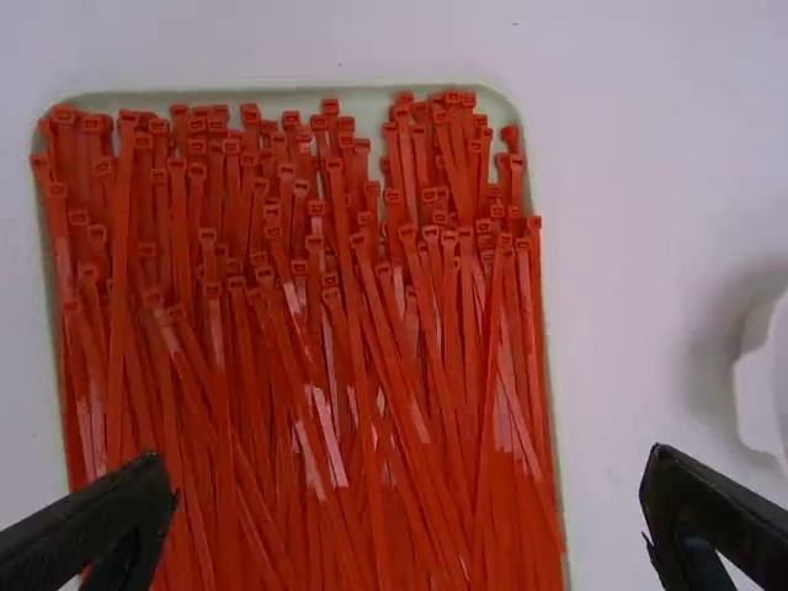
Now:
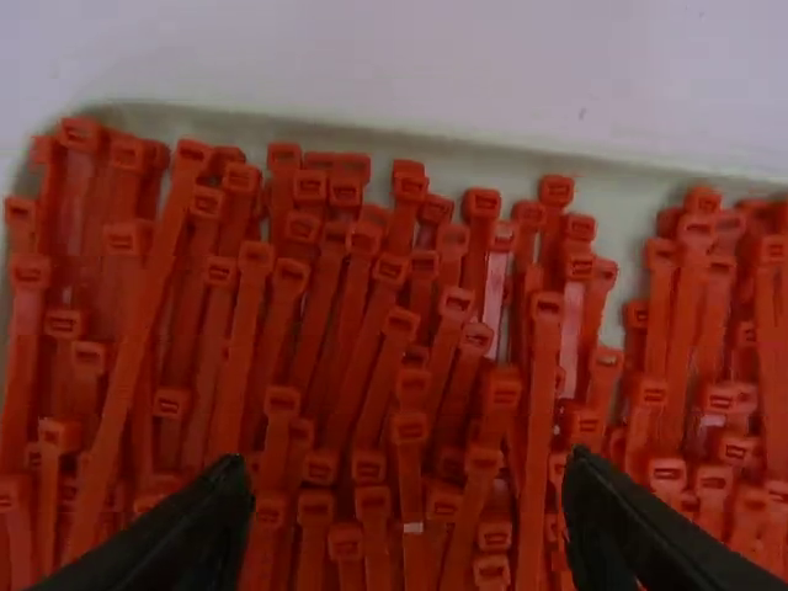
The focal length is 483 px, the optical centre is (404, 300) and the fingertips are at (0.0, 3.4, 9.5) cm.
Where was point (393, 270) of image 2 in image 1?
[250, 159]
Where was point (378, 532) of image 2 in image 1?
[270, 287]
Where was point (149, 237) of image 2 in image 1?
[115, 164]
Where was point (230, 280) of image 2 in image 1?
[165, 179]
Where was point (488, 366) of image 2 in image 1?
[309, 198]
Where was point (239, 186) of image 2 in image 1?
[158, 130]
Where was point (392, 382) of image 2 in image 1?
[261, 214]
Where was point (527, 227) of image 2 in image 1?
[317, 127]
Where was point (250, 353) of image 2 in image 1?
[185, 215]
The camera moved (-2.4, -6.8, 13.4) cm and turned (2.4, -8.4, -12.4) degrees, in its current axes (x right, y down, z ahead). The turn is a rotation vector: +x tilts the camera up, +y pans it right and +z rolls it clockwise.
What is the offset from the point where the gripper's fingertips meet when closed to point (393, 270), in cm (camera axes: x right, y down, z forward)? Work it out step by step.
In image 1: (250, 159)
Lens distortion: small
With the camera's turn undone = (250, 159) rotated by (-2.4, 8.4, 12.4) degrees = (356, 163)
Shift in y = 163 - 270 = -107 px
Pixels from centre = 163 - 300 = -137 px
Depth = (focal length * move down - pixels from centre * move ahead) / shift = (483 * (-6.8) - (-137) * 13.4) / (-107) = (-3284.4 - (-1835.8)) / (-107) = -1448.6 / (-107) = 13.5 cm
Right of the camera = (x - centre x) * depth / focal length = (393 - 404) * 13.5 / 483 = -0.3 cm
Down from the camera = (y - centre y) * depth / focal length = (270 - 300) * 13.5 / 483 = -0.8 cm
From the fingertips = (right, down, depth) - fingertips = (-0.3, -0.8, 13.5) - (0.0, 3.4, 9.5) = (-0.3, -4.2, 4.0) cm
Would the fingertips close on that exact spot? no
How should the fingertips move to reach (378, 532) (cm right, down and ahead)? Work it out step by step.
In image 1: (270, 287)
Lens distortion: small
With the camera's turn undone = (270, 287) rotated by (-2.4, 8.4, 12.4) degrees = (347, 287)
Shift in y = 287 - 532 = -245 px
Pixels from centre = 287 - 300 = -13 px
Depth = (focal length * move down - pixels from centre * move ahead) / shift = (483 * (-6.8) - (-13) * 13.4) / (-245) = (-3284.4 - (-174.2)) / (-245) = -3110.2 / (-245) = 12.7 cm
Right of the camera = (x - centre x) * depth / focal length = (378 - 404) * 12.7 / 483 = -0.7 cm
Down from the camera = (y - centre y) * depth / focal length = (532 - 300) * 12.7 / 483 = 6.1 cm
From the fingertips = (right, down, depth) - fingertips = (-0.7, 6.1, 12.7) - (0.0, 3.4, 9.5) = (-0.7, 2.7, 3.2) cm
Would the fingertips close on that exact spot? no
